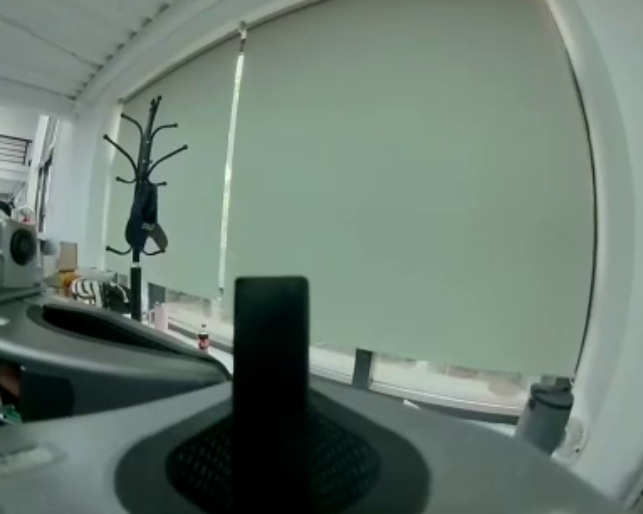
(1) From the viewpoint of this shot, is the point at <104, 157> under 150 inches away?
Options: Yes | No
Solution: Yes
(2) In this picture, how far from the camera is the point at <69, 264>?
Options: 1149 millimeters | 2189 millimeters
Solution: 2189 millimeters
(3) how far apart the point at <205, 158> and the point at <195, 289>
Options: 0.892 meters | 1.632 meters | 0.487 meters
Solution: 0.892 meters
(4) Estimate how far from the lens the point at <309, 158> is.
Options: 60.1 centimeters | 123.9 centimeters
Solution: 123.9 centimeters
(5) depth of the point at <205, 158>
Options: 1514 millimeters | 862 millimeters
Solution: 1514 millimeters
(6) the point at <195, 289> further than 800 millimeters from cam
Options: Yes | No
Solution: Yes
